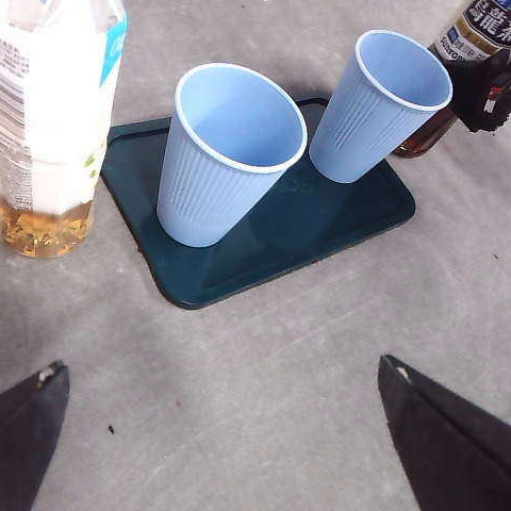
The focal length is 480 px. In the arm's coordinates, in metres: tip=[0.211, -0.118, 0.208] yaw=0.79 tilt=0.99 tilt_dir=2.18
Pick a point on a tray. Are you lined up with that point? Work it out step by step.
Tray: at (302, 224)
Going straight down, the gripper lands at: (135, 495)
Error right in the picture ≈ 0.118 m
Error up in the picture ≈ 0.212 m
Picture right, in the arm's axes = (cos(yaw), sin(yaw)) = (cos(0.79), sin(0.79)) = (0.704, 0.710)
Picture up, in the arm's axes = (-sin(yaw), cos(yaw)) = (-0.710, 0.704)
Move = error right × picture right + error up × picture up = 0.118 × (0.704, 0.710) + 0.212 × (-0.710, 0.704) = (-0.067, 0.233) m
New position = tip + move = (0.211, -0.118) + (-0.067, 0.233) = (0.144, 0.115) m
Distance to move = √((-0.067)² + 0.233²) = 0.242 m
Lined up (within 0.02 m)? 0.242 ≥ 0.02, so no
